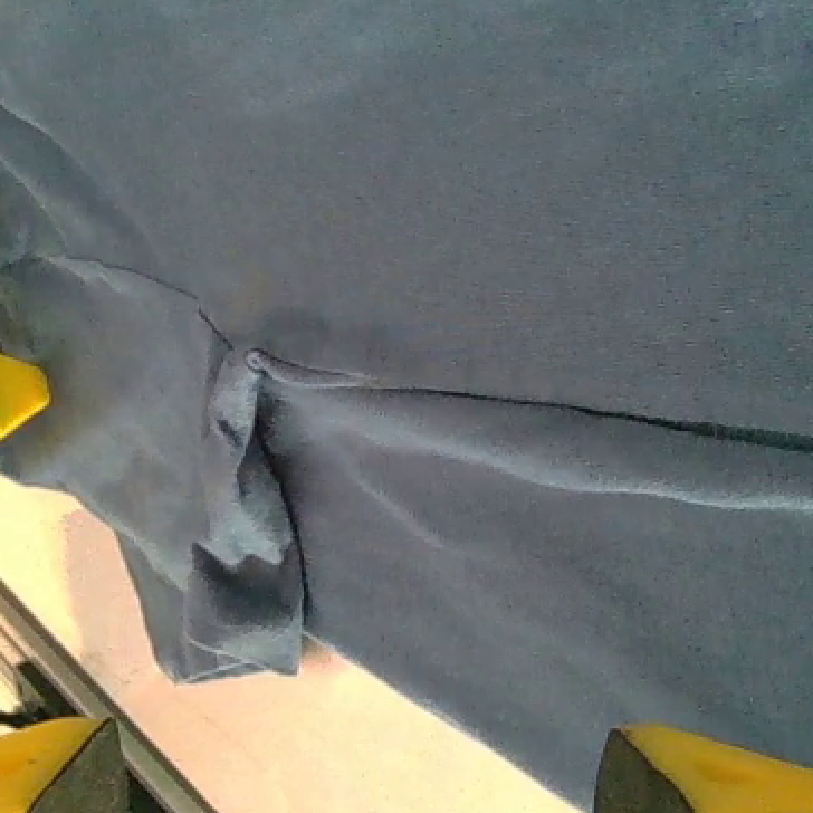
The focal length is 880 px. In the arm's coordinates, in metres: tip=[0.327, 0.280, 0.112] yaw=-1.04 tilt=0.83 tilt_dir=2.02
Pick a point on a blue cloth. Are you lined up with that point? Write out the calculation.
Blue cloth: pixel (539, 307)
Spot straight below the gripper: (768, 494)
Gap right in the image ≈ -0.052 m
Gap up in the image ≈ 0.024 m
Image right, in the arm's axes = (cos(yaw), sin(yaw)) = (cos(-1.04), sin(-1.04)) = (0.506, -0.862)
Image up, in the arm's axes = (-sin(yaw), cos(yaw)) = (0.862, 0.506)
Move = gap right · image right + gap up · image up = -0.052 · (0.506, -0.862) + 0.024 · (0.862, 0.506) = (-0.006, 0.057) m
New position = tip + move = (0.327, 0.280) + (-0.006, 0.057) = (0.321, 0.337) m
Length of the move = √((-0.006)² + 0.057²) = 0.057 m
Lined up (within 0.02 m)? 0.057 ≥ 0.02, so no
